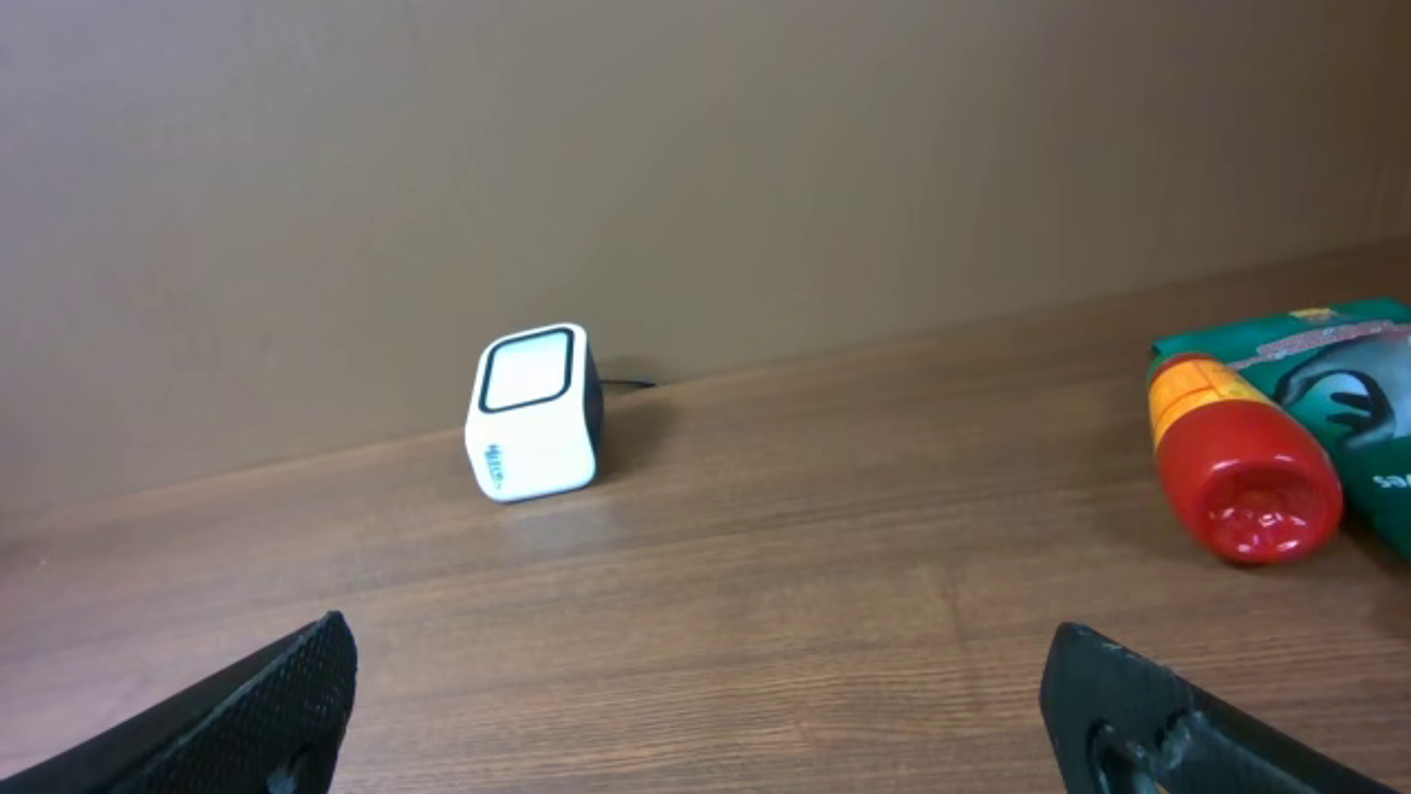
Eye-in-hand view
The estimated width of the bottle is six centimetres.
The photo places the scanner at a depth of fifty centimetres.
